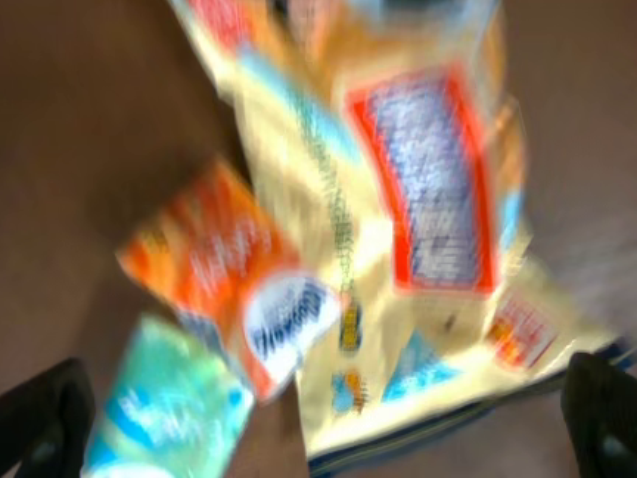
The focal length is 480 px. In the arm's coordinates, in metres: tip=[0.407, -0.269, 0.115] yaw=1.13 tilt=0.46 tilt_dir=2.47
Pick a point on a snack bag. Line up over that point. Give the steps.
Snack bag: pixel (210, 255)
Going straight down, the gripper lands at: (305, 309)
Gap right in the image ≈ -0.033 m
Gap up in the image ≈ 0.018 m
Image right, in the arm's axes = (cos(yaw), sin(yaw)) = (cos(1.13), sin(1.13)) = (0.427, 0.904)
Image up, in the arm's axes = (-sin(yaw), cos(yaw)) = (-0.904, 0.427)
Move = gap right · image right + gap up · image up = -0.033 · (0.427, 0.904) + 0.018 · (-0.904, 0.427) = (-0.030, -0.022) m
Goal = tip + move = (0.407, -0.269) + (-0.030, -0.022) = (0.377, -0.291) m
Length of the move = √((-0.030)² + (-0.022)²) = 0.037 m
Lined up to begin with (within 0.02 m)? 0.037 ≥ 0.02, so no
